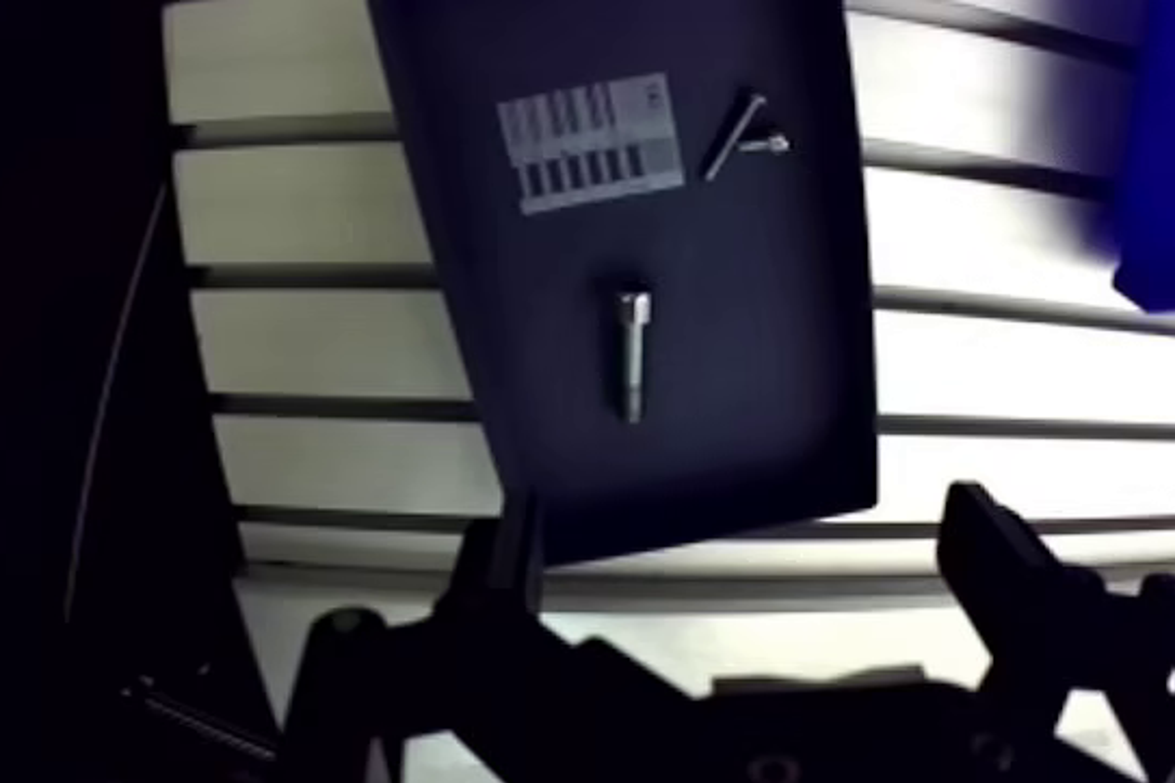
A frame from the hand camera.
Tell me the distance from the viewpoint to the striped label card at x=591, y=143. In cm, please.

Estimated at 24.0 centimeters.

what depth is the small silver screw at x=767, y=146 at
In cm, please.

Close to 23.5 centimeters.

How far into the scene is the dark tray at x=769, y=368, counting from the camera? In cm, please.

Roughly 27.9 centimeters.

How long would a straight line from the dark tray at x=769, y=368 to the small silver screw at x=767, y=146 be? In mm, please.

Somewhere around 78 millimeters.

